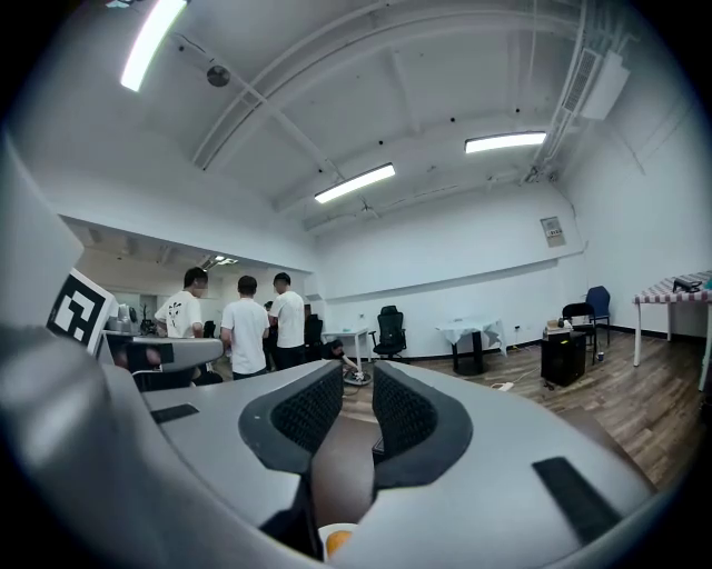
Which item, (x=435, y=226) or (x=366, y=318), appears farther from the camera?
(x=366, y=318)

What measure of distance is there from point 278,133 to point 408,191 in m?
2.55

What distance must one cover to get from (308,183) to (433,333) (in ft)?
12.15

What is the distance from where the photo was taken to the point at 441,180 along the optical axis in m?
2.83

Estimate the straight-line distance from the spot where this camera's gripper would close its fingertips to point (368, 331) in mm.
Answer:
3630

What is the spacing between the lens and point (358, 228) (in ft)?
12.78

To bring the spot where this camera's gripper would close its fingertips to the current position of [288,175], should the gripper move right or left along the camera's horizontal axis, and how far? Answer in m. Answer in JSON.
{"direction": "left", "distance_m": 1.228}

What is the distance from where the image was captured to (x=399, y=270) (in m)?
3.40

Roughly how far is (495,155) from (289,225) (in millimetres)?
4367

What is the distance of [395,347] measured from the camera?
283.3 cm

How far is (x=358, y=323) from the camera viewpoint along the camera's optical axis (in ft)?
12.17

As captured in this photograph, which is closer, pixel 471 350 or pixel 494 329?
pixel 494 329

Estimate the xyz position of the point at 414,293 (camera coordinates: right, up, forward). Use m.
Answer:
(1.117, -0.288, 3.257)

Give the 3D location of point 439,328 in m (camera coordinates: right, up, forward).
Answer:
(1.227, -0.736, 2.340)

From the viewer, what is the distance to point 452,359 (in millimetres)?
2716

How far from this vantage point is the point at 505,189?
2.52 m

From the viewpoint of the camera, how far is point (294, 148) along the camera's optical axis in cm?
209.7

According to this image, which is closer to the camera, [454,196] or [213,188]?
[213,188]

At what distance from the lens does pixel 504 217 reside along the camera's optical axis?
2534mm

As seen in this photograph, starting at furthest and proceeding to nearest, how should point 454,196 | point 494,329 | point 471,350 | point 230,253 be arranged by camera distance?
point 454,196 → point 471,350 → point 230,253 → point 494,329

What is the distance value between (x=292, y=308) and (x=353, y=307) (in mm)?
2084

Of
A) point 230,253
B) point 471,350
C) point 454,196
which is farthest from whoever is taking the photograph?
point 454,196

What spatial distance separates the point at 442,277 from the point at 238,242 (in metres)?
3.70

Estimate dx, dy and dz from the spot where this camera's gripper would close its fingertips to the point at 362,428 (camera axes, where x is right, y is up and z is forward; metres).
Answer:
(0.021, -0.490, 0.390)

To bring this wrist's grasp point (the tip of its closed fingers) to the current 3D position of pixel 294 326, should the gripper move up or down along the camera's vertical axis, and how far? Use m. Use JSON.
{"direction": "down", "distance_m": 0.490}

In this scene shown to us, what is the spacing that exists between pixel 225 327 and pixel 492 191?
4.65 meters

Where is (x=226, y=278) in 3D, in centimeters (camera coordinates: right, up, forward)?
(-493.3, 4.0, 539.4)
